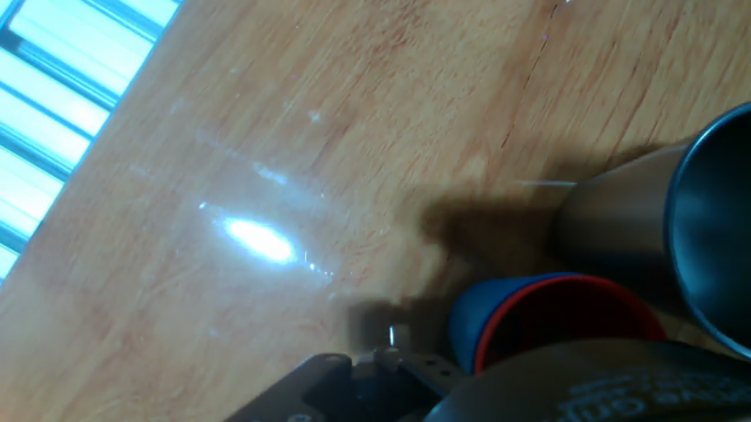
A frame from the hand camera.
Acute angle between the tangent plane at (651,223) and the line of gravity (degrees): 5
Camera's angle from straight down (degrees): 4
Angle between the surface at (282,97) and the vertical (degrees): 90
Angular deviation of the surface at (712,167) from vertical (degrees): 9
